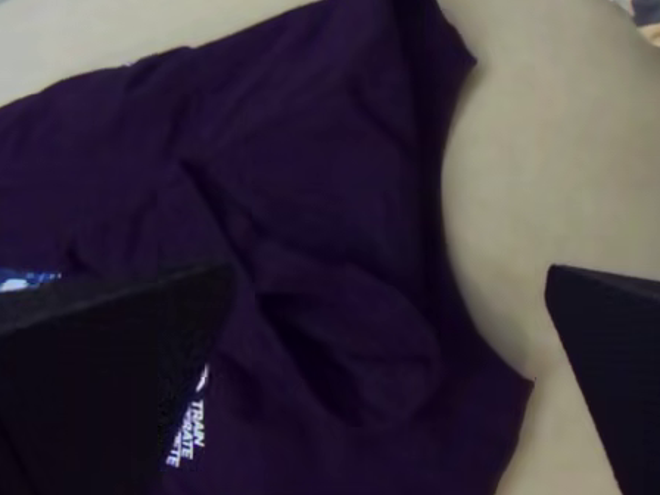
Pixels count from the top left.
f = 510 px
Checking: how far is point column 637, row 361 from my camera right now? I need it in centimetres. 7.0
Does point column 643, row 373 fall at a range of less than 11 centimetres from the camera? yes
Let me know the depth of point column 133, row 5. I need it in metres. 0.361
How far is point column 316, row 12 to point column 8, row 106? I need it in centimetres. 28.3
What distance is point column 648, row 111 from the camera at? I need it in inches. 8.7
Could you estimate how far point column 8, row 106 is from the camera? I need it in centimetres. 35.6
